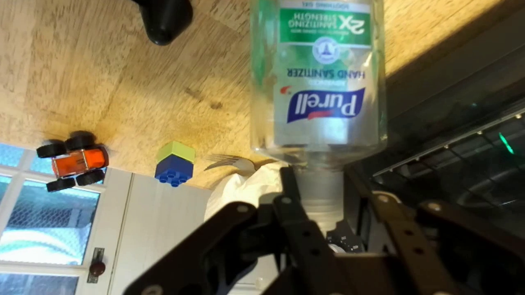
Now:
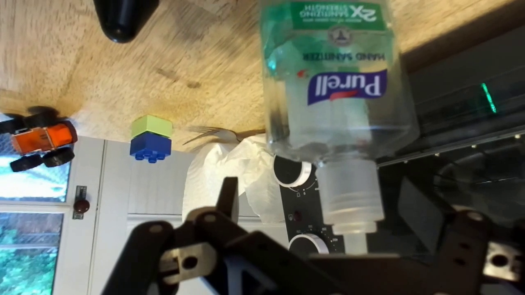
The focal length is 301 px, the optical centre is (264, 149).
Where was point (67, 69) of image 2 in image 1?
[111, 89]
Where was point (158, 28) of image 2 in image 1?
[189, 47]
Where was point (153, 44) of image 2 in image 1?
[184, 62]
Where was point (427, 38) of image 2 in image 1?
[421, 50]
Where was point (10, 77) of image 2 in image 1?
[63, 98]
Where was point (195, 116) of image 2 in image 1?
[215, 143]
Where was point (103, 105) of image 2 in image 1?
[135, 129]
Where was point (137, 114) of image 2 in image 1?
[164, 139]
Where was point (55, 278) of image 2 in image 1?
out of view
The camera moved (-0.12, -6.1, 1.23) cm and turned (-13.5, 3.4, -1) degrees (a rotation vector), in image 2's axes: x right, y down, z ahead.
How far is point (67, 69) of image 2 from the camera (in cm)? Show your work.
Same point in image 1: (111, 89)
Lens distortion: small
Without the rotation = (111, 89) rotated by (13.5, -3.4, 1) degrees = (76, 3)
Shift in y = 3 - 69 = -66 px
Pixels from centre = 3 - 149 = -146 px
Depth = (focal length · move down - pixels from centre · move ahead) / shift = (301 · (-6.1) - (-146) · 1.23) / (-66) = (-1836.1 - (-179.58)) / (-66) = -1656.52 / (-66) = 25.1 cm
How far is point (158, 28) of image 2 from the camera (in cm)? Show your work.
Same point in image 1: (189, 47)
Lens distortion: small
Without the rotation = (189, 47) rotated by (13.5, -3.4, 1) degrees = (162, -45)
Shift in y = -45 - 28 = -73 px
Pixels from centre = -45 - 149 = -194 px
Depth = (focal length · move down - pixels from centre · move ahead) / shift = (301 · (-6.1) - (-194) · 1.23) / (-73) = (-1836.1 - (-238.62)) / (-73) = -1597.48 / (-73) = 21.9 cm
